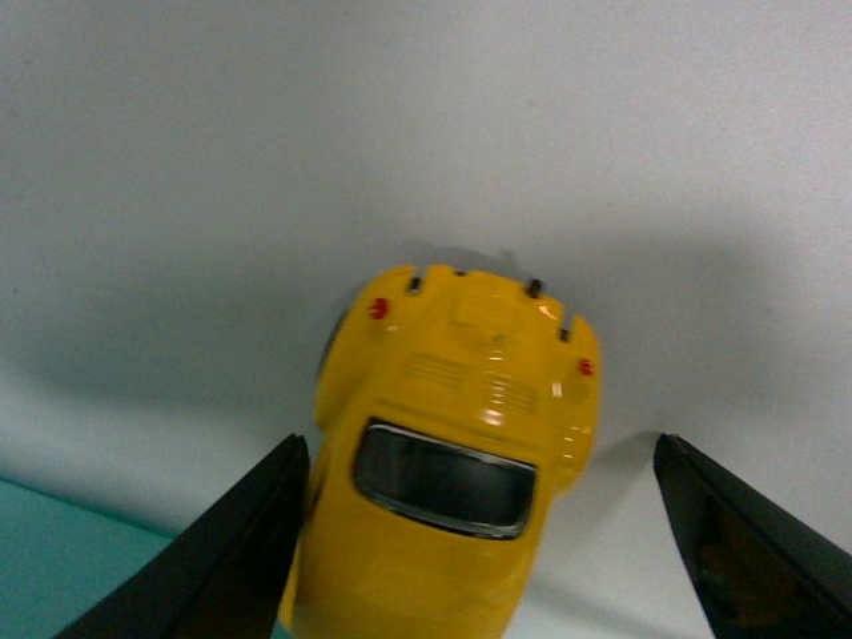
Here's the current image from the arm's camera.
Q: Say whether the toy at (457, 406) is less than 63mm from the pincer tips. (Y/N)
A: Y
